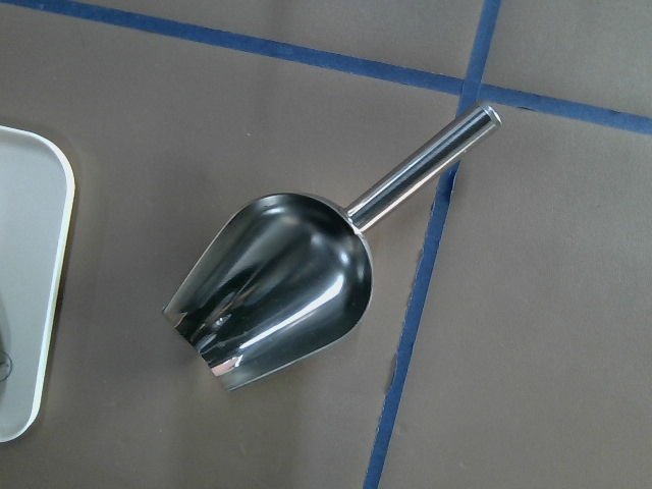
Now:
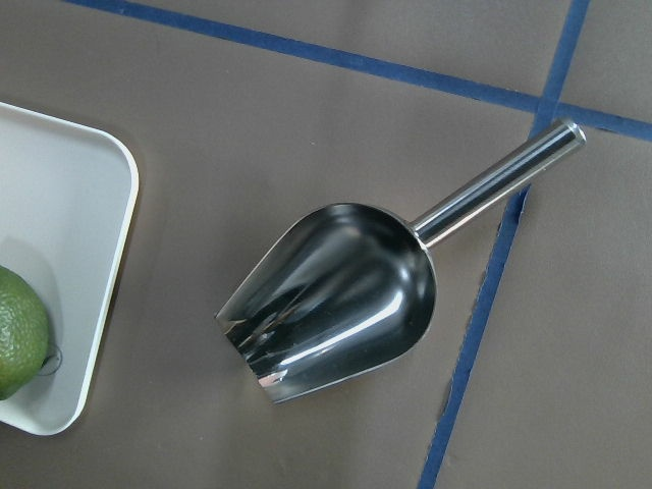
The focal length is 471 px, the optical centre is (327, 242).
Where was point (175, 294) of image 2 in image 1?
[122, 292]
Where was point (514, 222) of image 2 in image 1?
[446, 201]
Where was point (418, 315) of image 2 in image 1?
[359, 296]
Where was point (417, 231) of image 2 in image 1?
[350, 217]
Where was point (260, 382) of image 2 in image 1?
[213, 371]
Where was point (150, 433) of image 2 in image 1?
[108, 430]
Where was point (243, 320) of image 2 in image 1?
[193, 311]
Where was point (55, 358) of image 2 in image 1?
[5, 364]
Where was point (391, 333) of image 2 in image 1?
[335, 315]
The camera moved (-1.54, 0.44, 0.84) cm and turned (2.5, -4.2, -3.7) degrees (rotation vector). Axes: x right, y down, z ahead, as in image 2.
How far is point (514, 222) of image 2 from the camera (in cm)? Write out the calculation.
Match in image 1: (446, 201)
Lens distortion: small
With the camera's turn undone = (446, 201) rotated by (-2.5, 4.2, 3.7) degrees = (485, 230)
Parallax in x = 485 - 514 = -29 px
Pixels from centre = 485 - 327 = 158 px
Depth = (focal length * move right - pixels from centre * move ahead) / parallax = (471 * (-1.54) - 158 * 0.84) / (-29) = (-725.34 - 132.72) / (-29) = -858.06 / (-29) = 29.6 cm
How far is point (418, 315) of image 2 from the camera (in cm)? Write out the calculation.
Match in image 1: (359, 296)
Lens distortion: small
With the camera's turn undone = (359, 296) rotated by (-2.5, 4.2, 3.7) degrees = (390, 321)
Parallax in x = 390 - 418 = -28 px
Pixels from centre = 390 - 327 = 63 px
Depth = (focal length * move right - pixels from centre * move ahead) / parallax = (471 * (-1.54) - 63 * 0.84) / (-28) = (-725.34 - 52.92) / (-28) = -778.26 / (-28) = 27.8 cm
